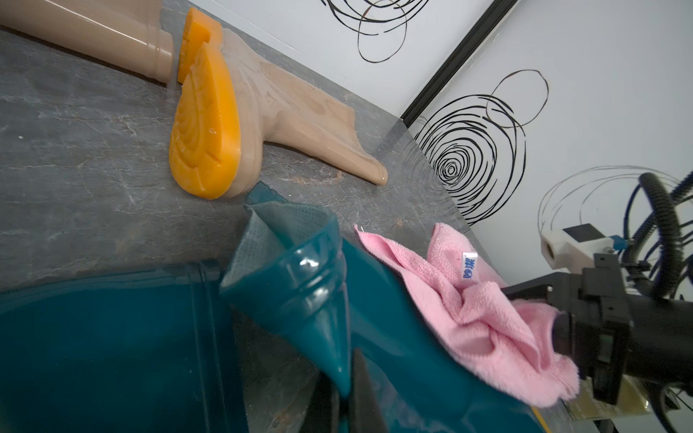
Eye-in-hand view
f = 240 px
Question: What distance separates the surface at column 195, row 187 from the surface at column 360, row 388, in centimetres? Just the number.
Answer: 15.4

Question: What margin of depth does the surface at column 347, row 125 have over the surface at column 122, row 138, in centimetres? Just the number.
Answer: 22.5

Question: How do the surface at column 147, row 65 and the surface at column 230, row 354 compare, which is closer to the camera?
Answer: surface at column 230, row 354

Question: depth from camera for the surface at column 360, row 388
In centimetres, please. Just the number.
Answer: 7.1

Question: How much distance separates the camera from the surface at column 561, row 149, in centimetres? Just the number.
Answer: 47.1

